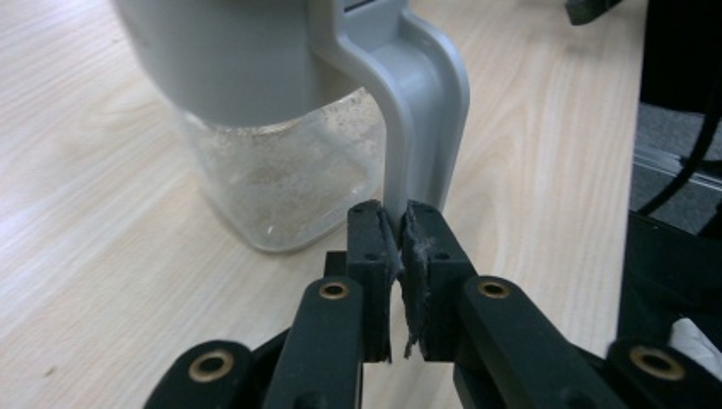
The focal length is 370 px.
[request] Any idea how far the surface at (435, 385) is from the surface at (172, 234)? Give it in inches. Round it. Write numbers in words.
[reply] five inches
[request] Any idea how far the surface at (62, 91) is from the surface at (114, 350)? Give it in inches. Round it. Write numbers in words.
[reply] six inches
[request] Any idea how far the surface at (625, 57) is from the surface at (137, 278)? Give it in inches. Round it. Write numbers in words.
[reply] thirteen inches
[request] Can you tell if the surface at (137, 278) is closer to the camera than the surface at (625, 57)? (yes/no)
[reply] yes
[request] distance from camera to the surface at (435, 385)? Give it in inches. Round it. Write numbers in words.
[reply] five inches
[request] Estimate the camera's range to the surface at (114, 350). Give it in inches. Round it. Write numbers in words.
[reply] five inches
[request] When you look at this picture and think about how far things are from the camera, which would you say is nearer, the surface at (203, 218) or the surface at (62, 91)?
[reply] the surface at (203, 218)
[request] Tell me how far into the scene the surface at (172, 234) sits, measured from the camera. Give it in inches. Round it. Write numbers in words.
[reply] six inches
